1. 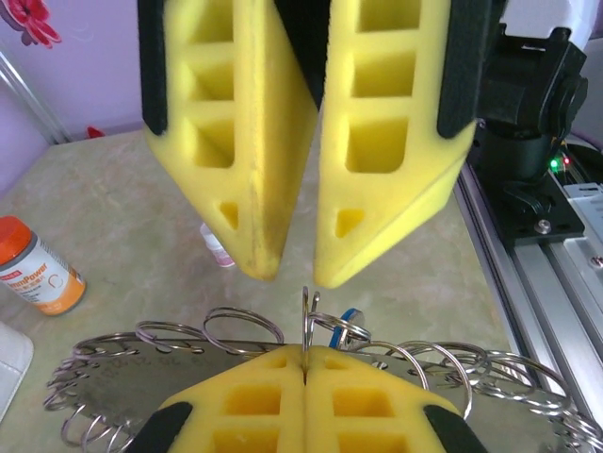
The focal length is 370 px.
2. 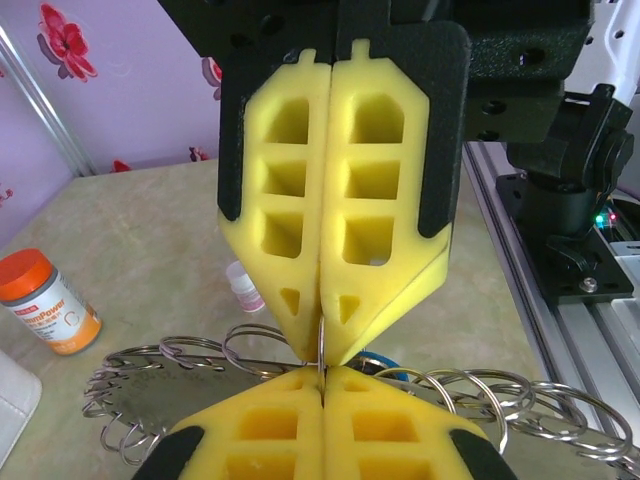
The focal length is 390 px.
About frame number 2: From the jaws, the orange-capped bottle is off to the left as seen in the photo.
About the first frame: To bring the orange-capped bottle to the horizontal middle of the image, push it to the right.
